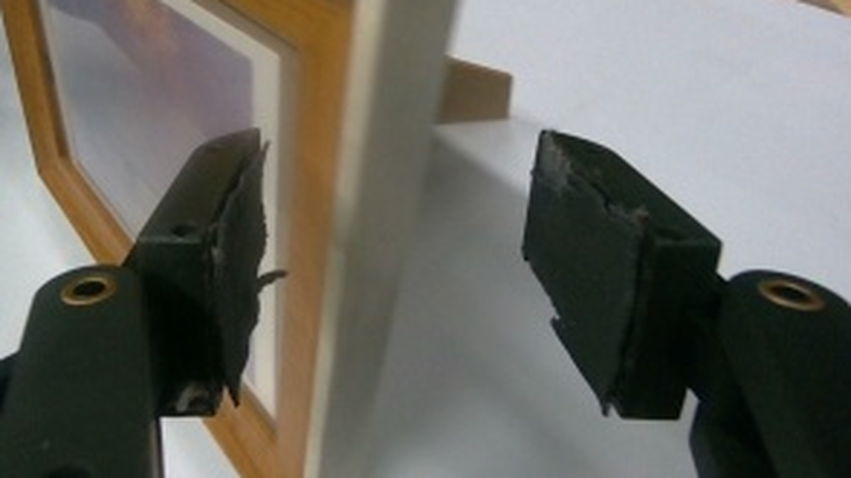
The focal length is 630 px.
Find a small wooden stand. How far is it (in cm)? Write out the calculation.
Location: (476, 91)
Endpoints: (473, 119), (481, 67)
Apparent size = sqrt((481 - 473)^2 + (119 - 67)^2) = 53 px
True size ≈ 2.7 cm
Depth = focal length * true size / apparent size = 630 * 2.7 / 53 = 32.1 cm
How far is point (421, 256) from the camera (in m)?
0.278
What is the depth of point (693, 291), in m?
0.067
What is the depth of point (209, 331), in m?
0.070
